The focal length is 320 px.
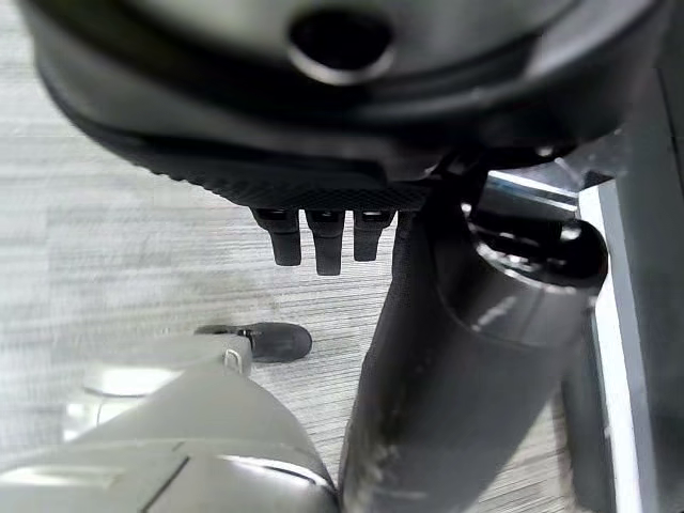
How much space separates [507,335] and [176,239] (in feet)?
1.93

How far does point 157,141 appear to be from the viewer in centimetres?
5.9

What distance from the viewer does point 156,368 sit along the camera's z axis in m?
0.22

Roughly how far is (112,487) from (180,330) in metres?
0.50

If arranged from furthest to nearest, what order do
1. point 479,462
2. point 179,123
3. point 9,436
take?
point 9,436 → point 479,462 → point 179,123

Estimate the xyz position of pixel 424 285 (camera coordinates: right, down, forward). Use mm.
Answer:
(15, 4, 73)

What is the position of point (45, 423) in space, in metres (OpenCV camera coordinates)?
(-0.458, 0.227, 0.468)

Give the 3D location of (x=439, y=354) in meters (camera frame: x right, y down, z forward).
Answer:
(0.018, 0.019, 0.073)

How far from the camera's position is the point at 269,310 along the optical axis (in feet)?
1.92

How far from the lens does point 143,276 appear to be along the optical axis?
1.718ft

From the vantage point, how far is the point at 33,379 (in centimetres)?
46.7

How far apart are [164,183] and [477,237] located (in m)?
0.61

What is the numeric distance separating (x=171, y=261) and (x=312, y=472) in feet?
1.68

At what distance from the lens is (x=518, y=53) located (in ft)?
0.15

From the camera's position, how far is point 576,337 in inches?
2.53

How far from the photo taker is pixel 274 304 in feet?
1.93

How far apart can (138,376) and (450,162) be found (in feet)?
0.78

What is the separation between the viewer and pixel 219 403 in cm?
16.2

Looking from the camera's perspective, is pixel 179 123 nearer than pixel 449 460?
Yes

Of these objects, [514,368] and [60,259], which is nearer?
[514,368]

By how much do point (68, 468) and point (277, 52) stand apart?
13.1cm

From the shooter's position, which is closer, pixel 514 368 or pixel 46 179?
pixel 514 368

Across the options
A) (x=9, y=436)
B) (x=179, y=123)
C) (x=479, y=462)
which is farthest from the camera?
(x=9, y=436)
